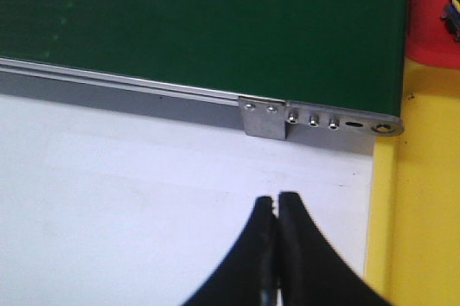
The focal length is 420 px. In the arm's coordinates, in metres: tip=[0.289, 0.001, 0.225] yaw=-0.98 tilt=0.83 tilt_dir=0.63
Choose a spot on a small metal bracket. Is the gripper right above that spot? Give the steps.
Small metal bracket: at (262, 115)
Spot straight below the gripper: (296, 290)
Offset right in the image ≈ -0.019 m
Offset up in the image ≈ 0.113 m
Image right, in the arm's axes = (cos(yaw), sin(yaw)) = (cos(-0.98), sin(-0.98)) = (0.557, -0.830)
Image up, in the arm's axes = (-sin(yaw), cos(yaw)) = (0.830, 0.557)
Move = offset right * image right + offset up * image up = -0.019 * (0.557, -0.830) + 0.113 * (0.830, 0.557) = (0.083, 0.079) m
Goal = tip + move = (0.289, 0.001) + (0.083, 0.079) = (0.372, 0.080) m
Length of the move = sqrt(0.083^2 + 0.079^2) = 0.115 m
Lined up (within 0.02 m)? 0.115 >= 0.02, so no
